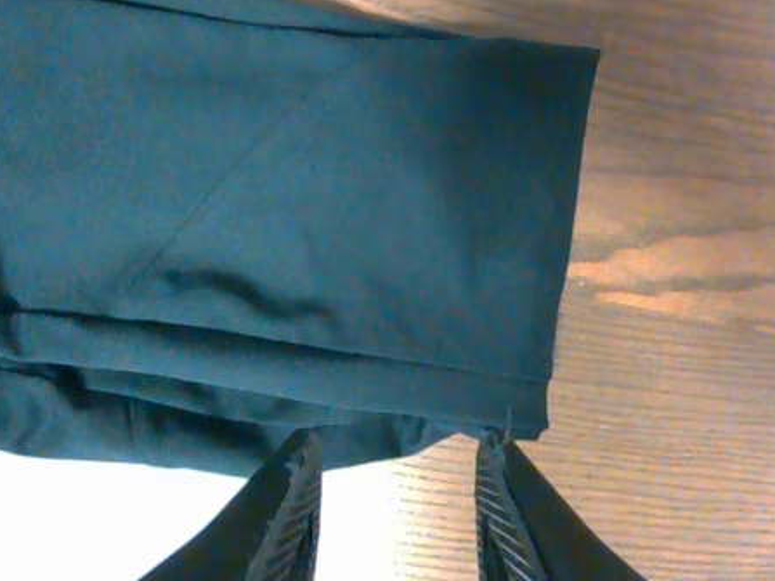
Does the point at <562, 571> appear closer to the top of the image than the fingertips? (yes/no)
No.
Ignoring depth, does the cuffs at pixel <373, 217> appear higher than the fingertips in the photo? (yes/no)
Yes.
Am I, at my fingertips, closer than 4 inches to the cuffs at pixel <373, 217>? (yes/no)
No.
